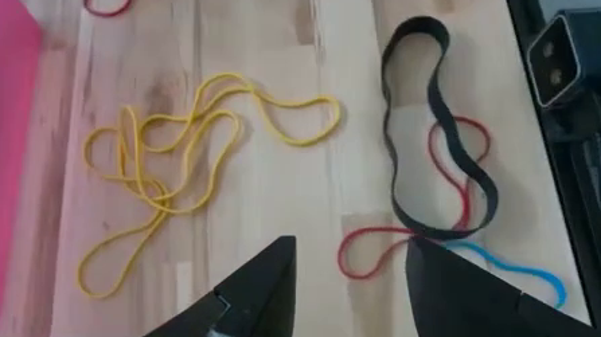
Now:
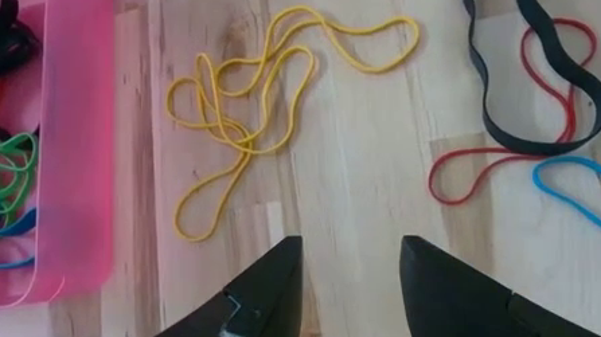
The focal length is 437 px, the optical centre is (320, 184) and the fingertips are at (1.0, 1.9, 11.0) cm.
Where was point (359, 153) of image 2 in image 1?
[274, 221]
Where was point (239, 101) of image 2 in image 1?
[161, 157]
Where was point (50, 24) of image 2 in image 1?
out of view
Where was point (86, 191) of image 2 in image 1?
out of view
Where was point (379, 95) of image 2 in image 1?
[299, 167]
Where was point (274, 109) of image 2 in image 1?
[196, 169]
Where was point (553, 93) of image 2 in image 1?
[453, 183]
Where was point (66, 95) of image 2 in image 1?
out of view
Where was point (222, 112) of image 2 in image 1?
[142, 166]
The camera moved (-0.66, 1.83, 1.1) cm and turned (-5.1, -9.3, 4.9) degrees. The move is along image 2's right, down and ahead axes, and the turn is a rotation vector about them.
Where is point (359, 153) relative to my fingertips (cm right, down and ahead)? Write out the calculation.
In image 1: (274, 221)
Lens distortion: small
Corrected for the turn = (274, 221) rotated by (5.1, 9.3, -4.9) degrees = (347, 183)
Disparity in y = 183 - 153 = 30 px
Pixels from centre = 183 - 184 = -1 px
Depth = (focal length * move down - pixels from centre * move ahead) / disparity = (437 * 1.83 - (-1) * 1.1) / 30 = (799.71 - (-1.1)) / 30 = 800.81 / 30 = 26.7 cm
Right of the camera = (x - centre x) * depth / focal length = (359 - 320) * 26.7 / 437 = 2.4 cm
Down from the camera = (y - centre y) * depth / focal length = (153 - 184) * 26.7 / 437 = -1.9 cm
From the fingertips = (right, down, depth) - fingertips = (2.4, -1.9, 26.7) - (1.0, 1.9, 11.0) = (1.4, -3.8, 15.7) cm
Between the fingers? no
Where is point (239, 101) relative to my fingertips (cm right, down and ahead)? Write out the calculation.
In image 1: (161, 157)
Lens distortion: small
Corrected for the turn = (161, 157) rotated by (5.1, 9.3, -4.9) degrees = (233, 130)
Disparity in y = 130 - 101 = 29 px
Pixels from centre = 130 - 184 = -54 px
Depth = (focal length * move down - pixels from centre * move ahead) / disparity = (437 * 1.83 - (-54) * 1.1) / 29 = (799.71 - (-59.4)) / 29 = 859.11 / 29 = 29.6 cm
Right of the camera = (x - centre x) * depth / focal length = (239 - 320) * 29.6 / 437 = -5.5 cm
Down from the camera = (y - centre y) * depth / focal length = (101 - 184) * 29.6 / 437 = -5.6 cm
From the fingertips = (right, down, depth) - fingertips = (-5.5, -5.6, 29.6) - (1.0, 1.9, 11.0) = (-6.5, -7.5, 18.6) cm
Between the fingers? no
